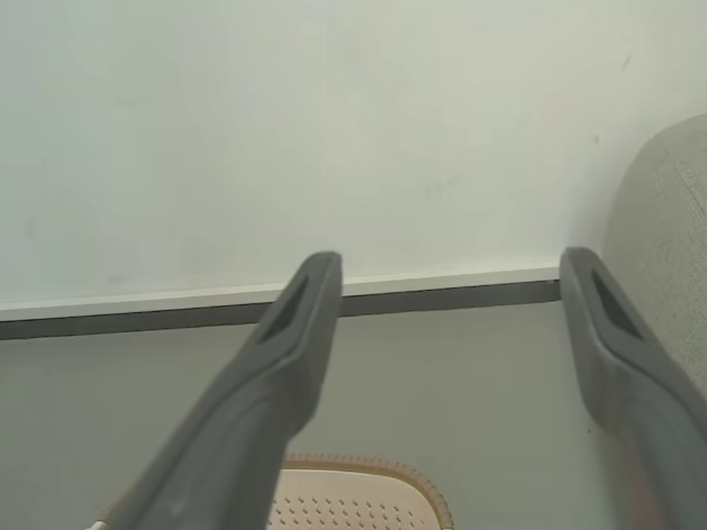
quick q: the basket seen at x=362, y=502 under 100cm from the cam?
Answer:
yes
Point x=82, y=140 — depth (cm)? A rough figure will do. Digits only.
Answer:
76
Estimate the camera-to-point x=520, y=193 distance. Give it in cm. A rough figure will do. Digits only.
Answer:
69
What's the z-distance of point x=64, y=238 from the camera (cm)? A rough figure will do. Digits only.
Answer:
85
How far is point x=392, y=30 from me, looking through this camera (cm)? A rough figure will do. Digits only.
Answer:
61
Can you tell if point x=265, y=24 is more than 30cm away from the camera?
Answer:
yes
